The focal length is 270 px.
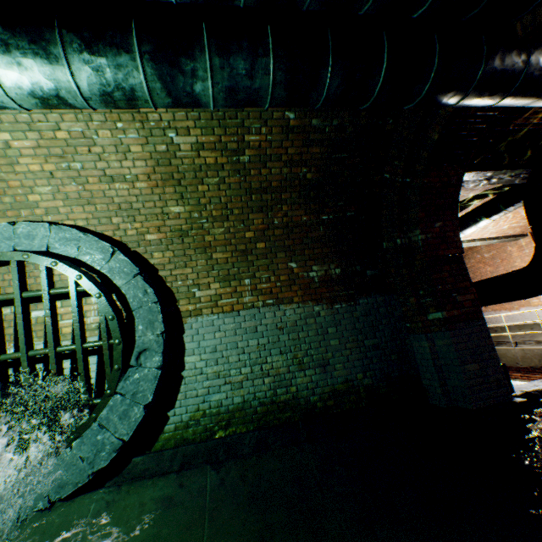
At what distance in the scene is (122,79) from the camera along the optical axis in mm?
2055

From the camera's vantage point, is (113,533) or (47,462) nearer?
(113,533)

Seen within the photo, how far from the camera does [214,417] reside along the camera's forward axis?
371 centimetres

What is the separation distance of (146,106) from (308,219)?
9.08 feet

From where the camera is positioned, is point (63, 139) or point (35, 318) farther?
point (35, 318)

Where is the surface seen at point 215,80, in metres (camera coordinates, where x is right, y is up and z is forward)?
(-0.44, 1.53, 2.17)

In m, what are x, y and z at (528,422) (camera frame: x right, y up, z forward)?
(3.30, -1.94, 3.47)

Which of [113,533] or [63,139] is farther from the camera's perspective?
[63,139]

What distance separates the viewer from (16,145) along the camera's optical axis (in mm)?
3250

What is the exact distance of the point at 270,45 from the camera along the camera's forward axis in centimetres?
213

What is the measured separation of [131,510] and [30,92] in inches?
159

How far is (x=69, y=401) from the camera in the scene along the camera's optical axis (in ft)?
11.6

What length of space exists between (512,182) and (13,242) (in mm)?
9474

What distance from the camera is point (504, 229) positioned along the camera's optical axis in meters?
11.0

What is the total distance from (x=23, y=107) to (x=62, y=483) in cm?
382

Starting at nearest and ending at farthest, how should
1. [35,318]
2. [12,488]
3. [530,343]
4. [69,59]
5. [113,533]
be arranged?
[69,59] < [113,533] < [12,488] < [35,318] < [530,343]

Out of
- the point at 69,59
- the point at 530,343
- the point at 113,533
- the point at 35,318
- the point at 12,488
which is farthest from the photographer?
the point at 530,343

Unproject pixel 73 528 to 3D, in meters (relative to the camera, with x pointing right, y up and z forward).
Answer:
(-2.04, -2.66, 2.79)

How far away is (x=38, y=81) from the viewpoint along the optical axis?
197 centimetres

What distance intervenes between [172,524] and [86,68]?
13.6 ft

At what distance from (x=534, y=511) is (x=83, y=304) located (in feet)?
18.0

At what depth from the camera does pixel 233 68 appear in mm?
2146

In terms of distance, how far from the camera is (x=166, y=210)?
3982 mm
